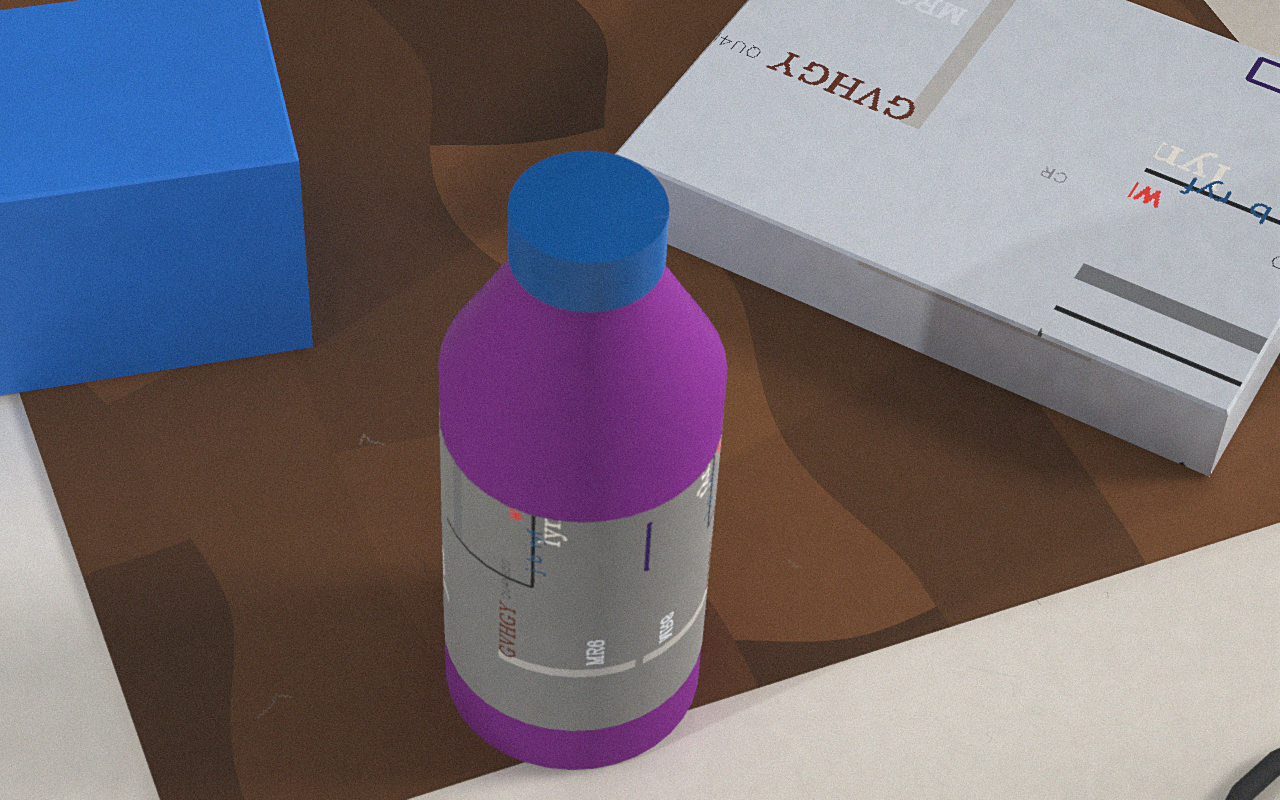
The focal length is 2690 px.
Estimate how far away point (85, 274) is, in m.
0.63
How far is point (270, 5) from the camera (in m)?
0.76
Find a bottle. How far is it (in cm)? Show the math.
Pixel: (579, 474)
Edges: (440, 462), (719, 458)
Span in pixels = √((719 - 440)² + (462 - 458)²) = 279 px
Actual span ≈ 5.6 cm
Distance = focal length × actual span / span in pixels = 2690 × 5.6 / 279 = 54.0 cm
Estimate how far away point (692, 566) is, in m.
0.56
